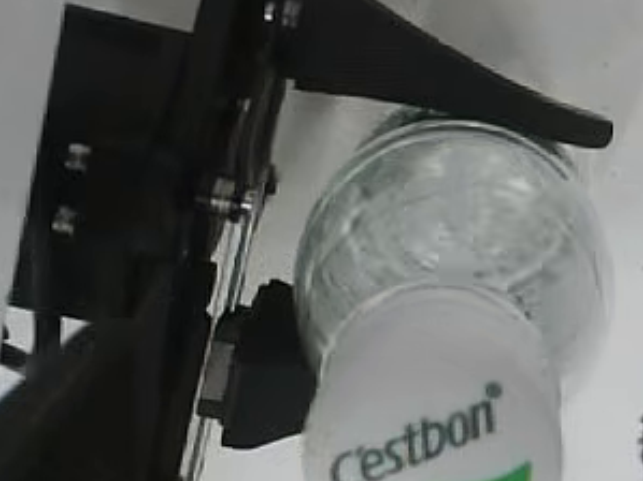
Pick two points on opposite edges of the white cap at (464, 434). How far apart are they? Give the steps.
Actual size: about 3.3 cm
Edge pixels: (304, 434), (560, 434)
Apparent size = 560 - 304 = 256 px
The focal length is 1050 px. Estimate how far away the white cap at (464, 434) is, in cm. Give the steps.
Depth = focal length * actual size / apparent size = 1050 * 3.3 / 256 = 13.5 cm
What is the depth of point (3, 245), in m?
0.162
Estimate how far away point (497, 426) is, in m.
0.131
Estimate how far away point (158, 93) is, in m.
0.219
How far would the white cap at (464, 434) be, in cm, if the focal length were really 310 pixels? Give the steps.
Depth = focal length * actual size / apparent size = 310 * 3.3 / 256 = 4.0 cm
